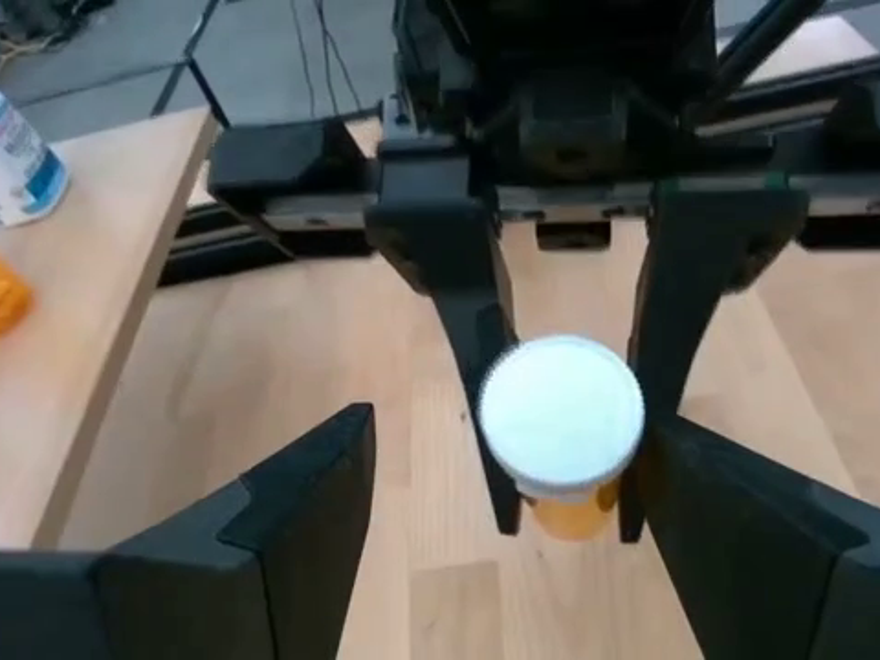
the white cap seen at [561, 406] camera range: 9 centimetres
